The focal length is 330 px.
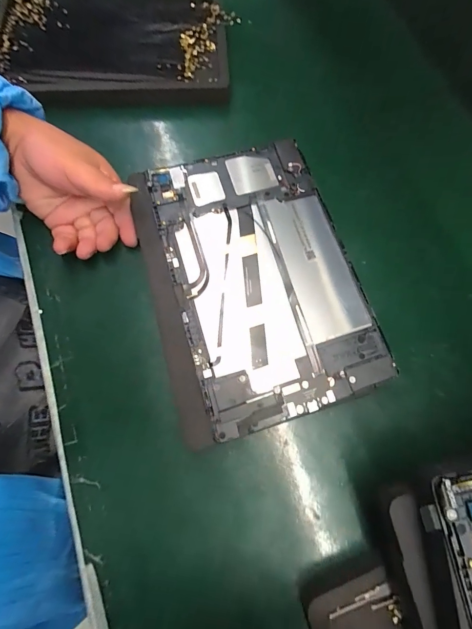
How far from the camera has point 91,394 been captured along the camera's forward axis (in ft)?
0.94

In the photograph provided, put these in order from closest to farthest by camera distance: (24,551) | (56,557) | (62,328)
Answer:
(24,551), (56,557), (62,328)

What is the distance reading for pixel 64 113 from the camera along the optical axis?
35.0cm

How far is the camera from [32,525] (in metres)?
0.23

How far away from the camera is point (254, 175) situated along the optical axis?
0.30 m

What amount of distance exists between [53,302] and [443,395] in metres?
0.34

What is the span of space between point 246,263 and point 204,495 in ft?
0.61

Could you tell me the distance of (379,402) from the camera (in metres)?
0.27

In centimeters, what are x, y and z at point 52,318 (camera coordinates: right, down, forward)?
(-15.6, 0.1, 29.9)

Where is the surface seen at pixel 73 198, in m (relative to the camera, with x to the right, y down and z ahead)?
(-0.140, -0.104, 0.295)

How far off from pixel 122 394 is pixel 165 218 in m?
0.15

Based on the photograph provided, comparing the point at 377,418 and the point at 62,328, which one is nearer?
the point at 377,418

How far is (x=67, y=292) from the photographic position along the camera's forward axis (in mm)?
306

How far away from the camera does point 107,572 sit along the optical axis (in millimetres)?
257

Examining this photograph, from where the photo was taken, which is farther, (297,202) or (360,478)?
(297,202)

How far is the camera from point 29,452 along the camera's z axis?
27.1cm

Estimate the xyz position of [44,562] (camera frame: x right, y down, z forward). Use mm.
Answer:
(-121, 157, 238)

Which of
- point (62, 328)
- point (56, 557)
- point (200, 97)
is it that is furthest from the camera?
point (200, 97)

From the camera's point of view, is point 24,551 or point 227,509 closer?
point 24,551

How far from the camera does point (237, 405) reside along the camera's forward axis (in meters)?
0.25

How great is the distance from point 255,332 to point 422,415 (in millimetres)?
153

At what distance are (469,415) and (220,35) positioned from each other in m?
0.47

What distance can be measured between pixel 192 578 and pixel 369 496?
14.3 cm
